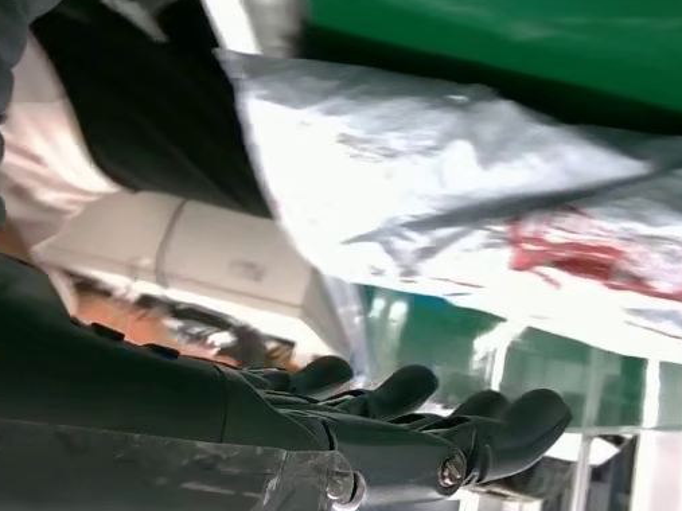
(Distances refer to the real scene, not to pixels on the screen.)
Length of the straight line joining the spot at pixel (178, 281) and the spot at pixel (258, 250)? A rough figure will do. Reply in plain English. As the crow flies, the spot at pixel (178, 281) to the spot at pixel (258, 250) is 6 in.
Quick check: how far is the spot at pixel (184, 281) from the spot at pixel (84, 125)? A rough figure will do. Reply in plain English. Straight-line distance, the spot at pixel (184, 281) to the spot at pixel (84, 125): 16 in.
Compute the depth of the spot at pixel (178, 281) in camera coordinates. A rough figure will do. Reply in plain English. The spot at pixel (178, 281) sits 45 in from the camera.
